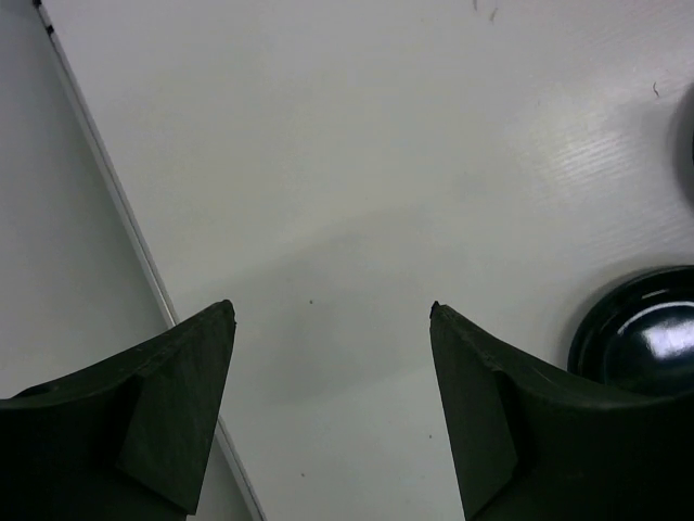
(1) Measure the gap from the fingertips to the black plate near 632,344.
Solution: From the end effector fingertips to the black plate it is 10.2 inches.
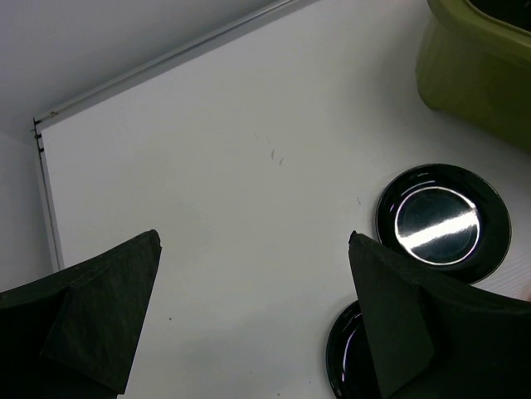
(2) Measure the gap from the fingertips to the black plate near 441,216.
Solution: From the end effector fingertips to the black plate near 441,216 it is 13.1 inches.
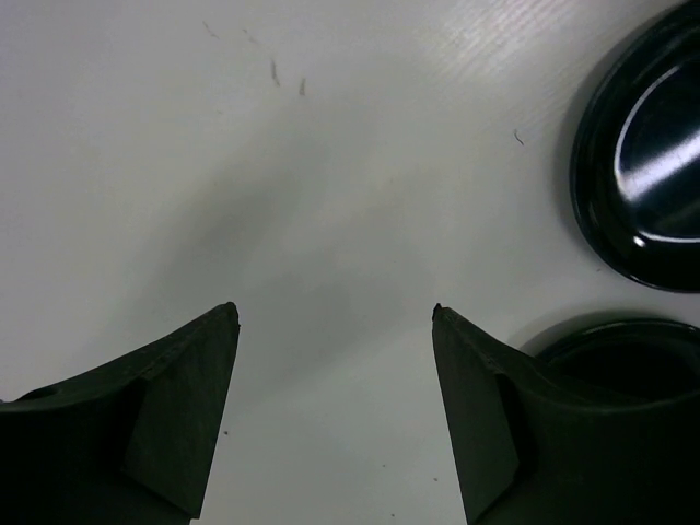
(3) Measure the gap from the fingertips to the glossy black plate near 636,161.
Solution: From the end effector fingertips to the glossy black plate near 636,161 it is 7.3 inches.
